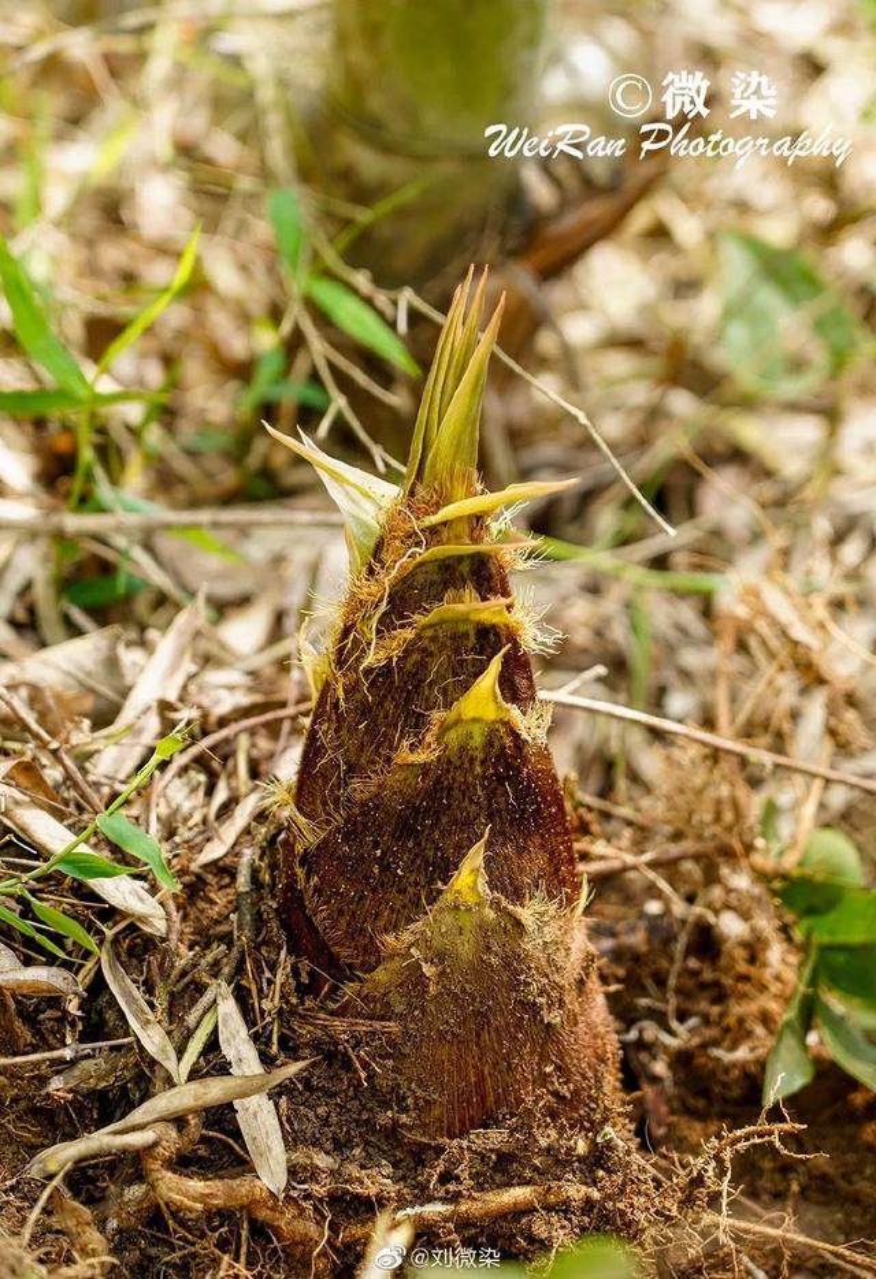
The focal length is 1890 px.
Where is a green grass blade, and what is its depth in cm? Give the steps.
Location: (152, 307)
Edges: (95, 379), (200, 230)
Span in pixels = √((200 − 95)² + (379 − 230)²) = 182 px
Real span ≈ 6.6 cm
Distance from the camera = focal length × real span / span in pixels = 1890 × 6.6 / 182 = 68.5 cm
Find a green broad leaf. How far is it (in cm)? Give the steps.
Location: (780, 319)
Edges: (732, 233), (817, 386)
Span in pixels = √((817 − 732)² + (386 − 233)²) = 175 px
Real span ≈ 8.8 cm
Distance from the camera = focal length × real span / span in pixels = 1890 × 8.8 / 175 = 95.0 cm
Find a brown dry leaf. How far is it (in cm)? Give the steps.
Location: (164, 1112)
Edges: (28, 1167), (310, 1058)
Span in pixels = √((310 − 28)² + (1167 − 1058)²) = 302 px
Real span ≈ 8.6 cm
Distance from the camera = focal length × real span / span in pixels = 1890 × 8.6 / 302 = 53.8 cm
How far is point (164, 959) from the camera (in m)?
0.578
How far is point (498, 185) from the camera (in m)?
0.865
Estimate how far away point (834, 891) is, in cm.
65.7
